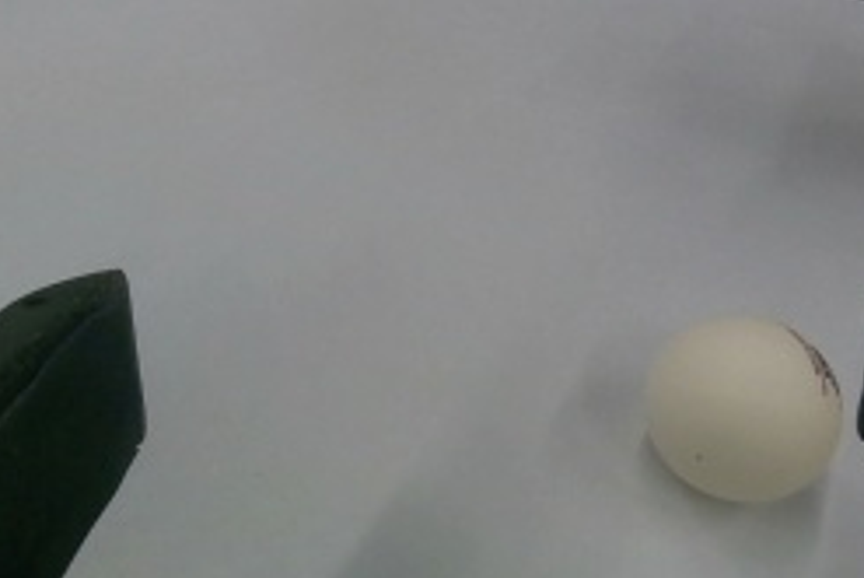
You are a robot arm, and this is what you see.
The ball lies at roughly 15 cm from the camera.
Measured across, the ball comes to 4 cm.
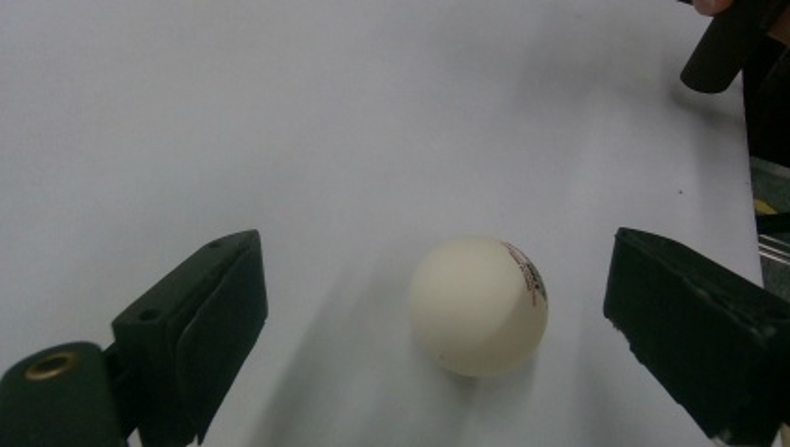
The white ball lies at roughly 10 cm from the camera.
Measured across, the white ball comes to 4 cm.
